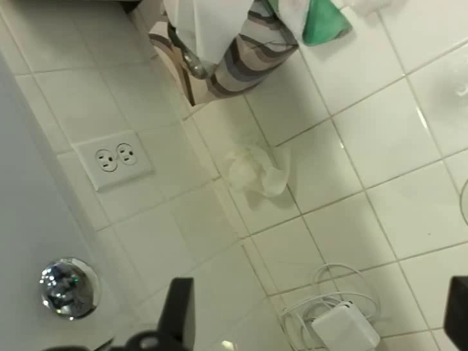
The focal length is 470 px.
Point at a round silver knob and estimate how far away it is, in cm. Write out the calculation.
Location: (69, 282)
Edge pixels: (65, 258), (75, 318)
Size in the image = √((75 - 65)² + (318 - 258)²) = 61 px
True size ≈ 3.0 cm
Depth = focal length · true size / size in the image = 470 · 3.0 / 61 = 23.1 cm
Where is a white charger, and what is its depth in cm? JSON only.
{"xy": [347, 333], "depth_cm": 72.2}
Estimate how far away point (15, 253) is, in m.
0.230
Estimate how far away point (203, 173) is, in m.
0.791
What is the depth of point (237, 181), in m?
0.741
